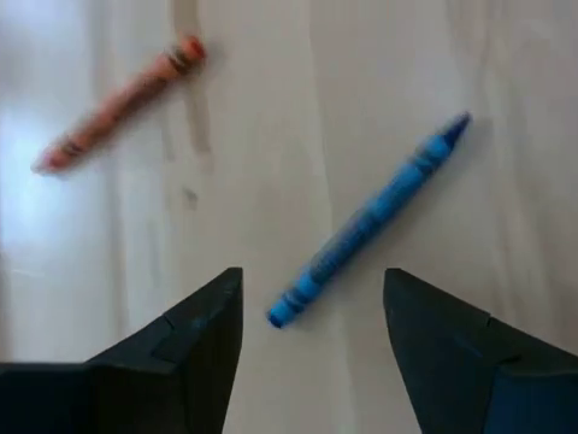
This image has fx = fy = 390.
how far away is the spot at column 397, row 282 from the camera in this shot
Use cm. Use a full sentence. The camera depth at the spot at column 397, row 282 is 9.4 cm.
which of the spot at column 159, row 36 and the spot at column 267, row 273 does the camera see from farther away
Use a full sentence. Measured from the camera, the farther of the spot at column 159, row 36 and the spot at column 267, row 273 is the spot at column 159, row 36.
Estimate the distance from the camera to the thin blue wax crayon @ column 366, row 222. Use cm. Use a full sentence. The camera's distance to the thin blue wax crayon @ column 366, row 222 comes out to 12.9 cm.
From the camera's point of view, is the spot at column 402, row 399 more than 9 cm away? Yes.
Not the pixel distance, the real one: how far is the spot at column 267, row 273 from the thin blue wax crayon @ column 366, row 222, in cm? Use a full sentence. The estimated distance from the thin blue wax crayon @ column 366, row 222 to the spot at column 267, row 273 is 4.0 cm.
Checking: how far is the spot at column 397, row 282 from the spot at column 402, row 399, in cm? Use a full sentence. Measured in 3D, the distance from the spot at column 397, row 282 to the spot at column 402, row 399 is 5.5 cm.
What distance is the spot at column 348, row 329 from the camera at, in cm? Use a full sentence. The camera is separated from the spot at column 348, row 329 by 13.3 cm.
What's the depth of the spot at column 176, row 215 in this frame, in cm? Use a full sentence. From where the picture was taken, the spot at column 176, row 215 is about 15.5 cm away.
